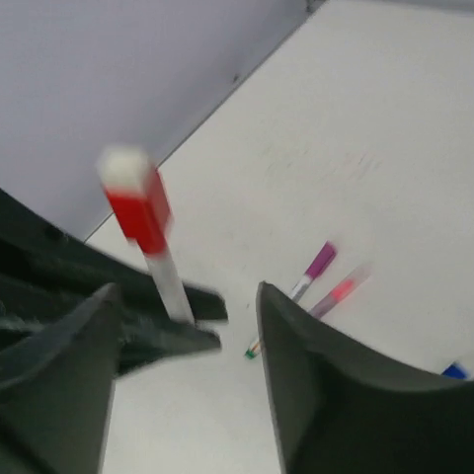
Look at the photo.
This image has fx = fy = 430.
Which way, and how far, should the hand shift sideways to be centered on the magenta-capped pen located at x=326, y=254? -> Right: 13.2 cm.
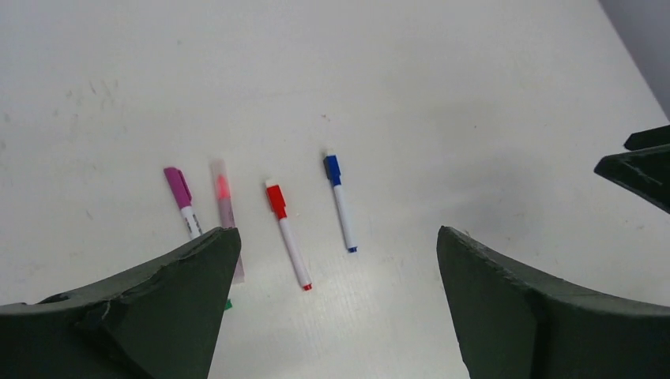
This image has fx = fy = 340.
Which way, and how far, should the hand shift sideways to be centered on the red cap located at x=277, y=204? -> Left: 6.0 cm.
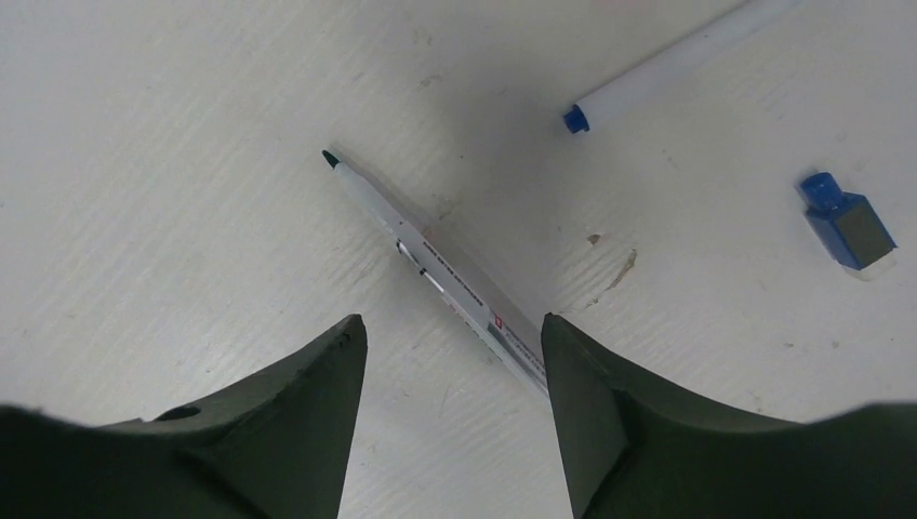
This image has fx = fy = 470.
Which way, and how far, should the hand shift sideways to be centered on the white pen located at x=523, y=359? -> Right: 2.6 cm.
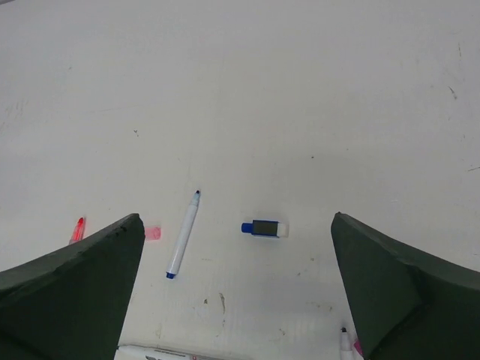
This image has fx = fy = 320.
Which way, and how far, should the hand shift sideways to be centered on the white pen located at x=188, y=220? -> Left: 5.0 cm.
